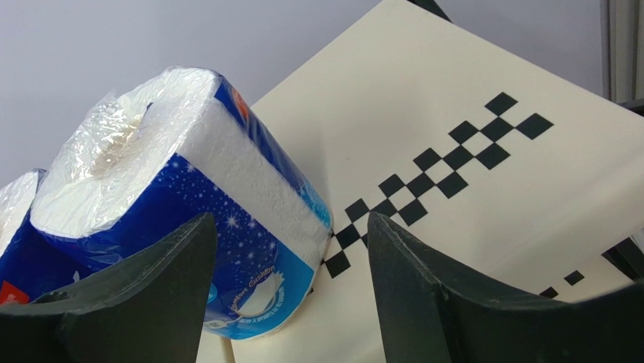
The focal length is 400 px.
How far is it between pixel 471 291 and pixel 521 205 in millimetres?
124

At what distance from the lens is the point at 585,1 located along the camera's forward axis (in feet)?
1.31

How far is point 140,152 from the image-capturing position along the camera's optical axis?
5.96 inches

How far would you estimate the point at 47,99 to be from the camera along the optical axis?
18.31 inches

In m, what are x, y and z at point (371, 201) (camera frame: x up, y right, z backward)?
(-0.011, 0.027, -0.225)

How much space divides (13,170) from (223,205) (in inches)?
23.26

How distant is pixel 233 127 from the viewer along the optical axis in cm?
15.8

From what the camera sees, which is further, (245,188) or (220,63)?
(220,63)

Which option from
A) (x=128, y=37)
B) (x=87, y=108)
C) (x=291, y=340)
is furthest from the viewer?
(x=87, y=108)

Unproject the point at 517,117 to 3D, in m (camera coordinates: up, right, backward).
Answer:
(0.032, 0.098, -0.206)

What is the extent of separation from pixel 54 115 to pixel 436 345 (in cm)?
56.3

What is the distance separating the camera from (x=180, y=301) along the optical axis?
101mm

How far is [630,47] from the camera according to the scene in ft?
1.34

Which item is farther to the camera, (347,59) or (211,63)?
(211,63)

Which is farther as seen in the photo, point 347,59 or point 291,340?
point 347,59

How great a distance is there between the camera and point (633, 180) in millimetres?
163

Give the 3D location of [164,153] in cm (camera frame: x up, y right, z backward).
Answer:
(1.0, -5.8, -14.0)

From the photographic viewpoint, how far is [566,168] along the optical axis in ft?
0.59

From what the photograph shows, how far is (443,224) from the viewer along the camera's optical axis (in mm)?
195

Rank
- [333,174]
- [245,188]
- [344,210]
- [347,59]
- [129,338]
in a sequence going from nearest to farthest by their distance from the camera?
[129,338] < [245,188] < [344,210] < [333,174] < [347,59]

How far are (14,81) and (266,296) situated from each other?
0.46m

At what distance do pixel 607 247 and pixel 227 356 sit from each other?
0.611 feet

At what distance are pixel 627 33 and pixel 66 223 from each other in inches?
19.55
